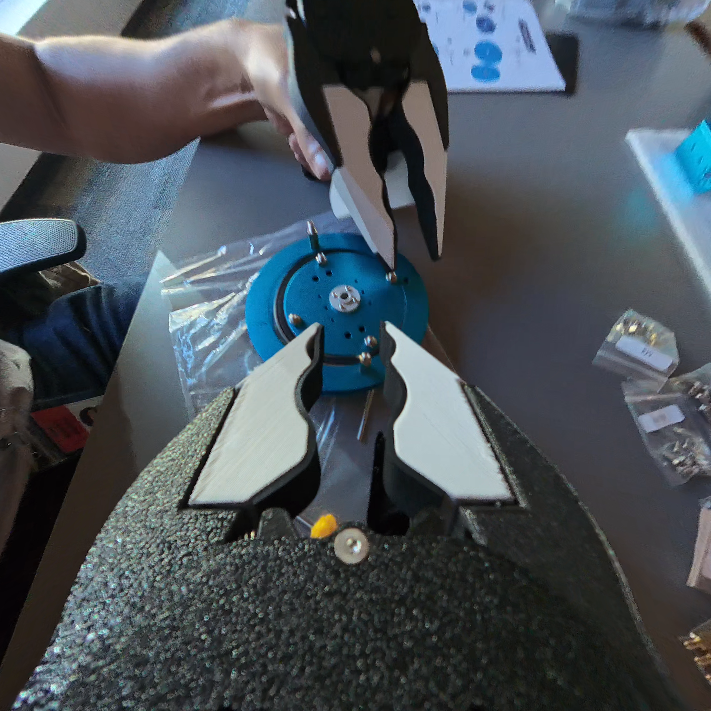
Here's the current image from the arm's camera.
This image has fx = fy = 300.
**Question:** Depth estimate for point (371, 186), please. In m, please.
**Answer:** 0.173 m

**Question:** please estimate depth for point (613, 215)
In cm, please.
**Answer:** 26.4 cm

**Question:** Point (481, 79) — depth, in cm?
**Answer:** 34.0 cm

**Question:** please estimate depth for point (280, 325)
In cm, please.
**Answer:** 19.2 cm

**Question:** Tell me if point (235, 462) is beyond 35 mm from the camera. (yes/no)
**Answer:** yes

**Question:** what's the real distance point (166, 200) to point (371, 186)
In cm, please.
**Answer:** 150.2 cm

